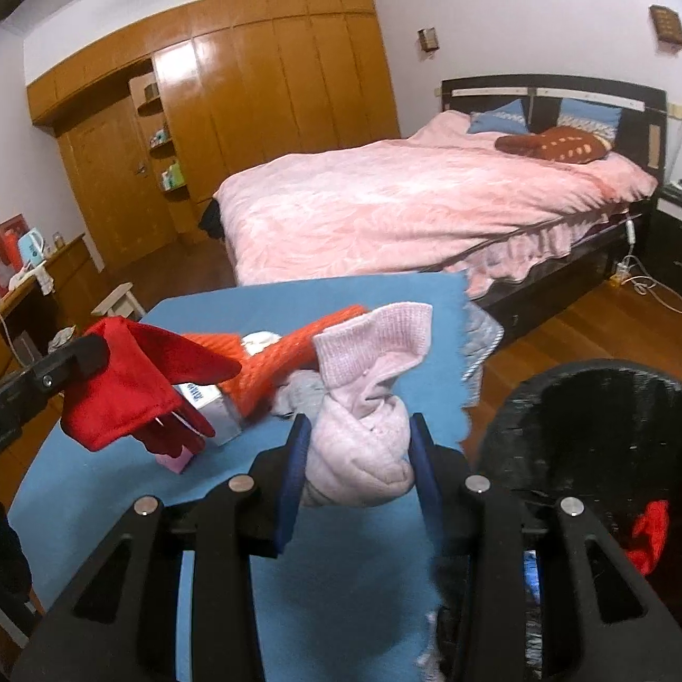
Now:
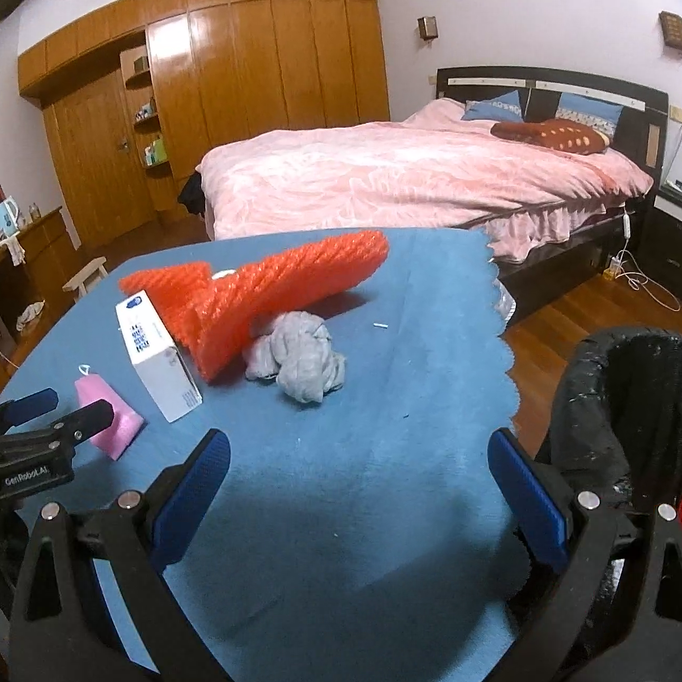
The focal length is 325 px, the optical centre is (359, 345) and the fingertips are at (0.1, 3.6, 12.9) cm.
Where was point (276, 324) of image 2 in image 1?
[291, 379]
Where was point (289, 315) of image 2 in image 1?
[299, 374]
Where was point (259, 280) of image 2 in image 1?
[279, 355]
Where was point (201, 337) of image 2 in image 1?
[241, 396]
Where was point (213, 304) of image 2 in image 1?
[248, 377]
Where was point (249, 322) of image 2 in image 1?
[272, 378]
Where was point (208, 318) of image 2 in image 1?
[245, 386]
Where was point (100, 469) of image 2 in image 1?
[167, 480]
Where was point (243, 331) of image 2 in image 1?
[267, 384]
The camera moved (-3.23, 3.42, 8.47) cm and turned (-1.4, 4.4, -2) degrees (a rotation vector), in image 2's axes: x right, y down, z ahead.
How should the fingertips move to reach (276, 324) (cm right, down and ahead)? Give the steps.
Same point in image 1: (291, 379)
Lens distortion: small
Corrected for the turn = (291, 379) rotated by (1.4, -4.4, 2) degrees = (264, 369)
Parallax in y = 369 - 324 = 45 px
Pixels from centre = 369 - 345 = 24 px
Depth = (focal length × move down - pixels from centre × move ahead) / parallax = (325 × 3.42 - 24 × 8.47) / 45 = (1111.5 - 203.28) / 45 = 908.22 / 45 = 20.2 cm
Right of the camera = (x - centre x) × depth / focal length = (276 - 359) × 20.2 / 325 = -5.2 cm
Down from the camera = (y - centre y) × depth / focal length = (324 - 345) × 20.2 / 325 = -1.3 cm
Offset = (right, down, depth) - fingertips = (-5.2, -1.3, 20.2) - (0.1, 3.6, 12.9) = (-5.3, -4.9, 7.3) cm
Is that point where the fingertips would close? no
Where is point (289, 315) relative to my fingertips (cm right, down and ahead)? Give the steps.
Same point in image 1: (299, 374)
Lens distortion: small
Corrected for the turn = (299, 374) rotated by (1.4, -4.4, 2) degrees = (272, 364)
Parallax in y = 364 - 315 = 49 px
Pixels from centre = 364 - 345 = 19 px
Depth = (focal length × move down - pixels from centre × move ahead) / parallax = (325 × 3.42 - 19 × 8.47) / 49 = (1111.5 - 160.93) / 49 = 950.57 / 49 = 19.4 cm
Right of the camera = (x - centre x) × depth / focal length = (289 - 359) × 19.4 / 325 = -4.2 cm
Down from the camera = (y - centre y) × depth / focal length = (315 - 345) × 19.4 / 325 = -1.8 cm
Offset = (right, down, depth) - fingertips = (-4.2, -1.8, 19.4) - (0.1, 3.6, 12.9) = (-4.3, -5.4, 6.5) cm
Is that point where the fingertips would close? no
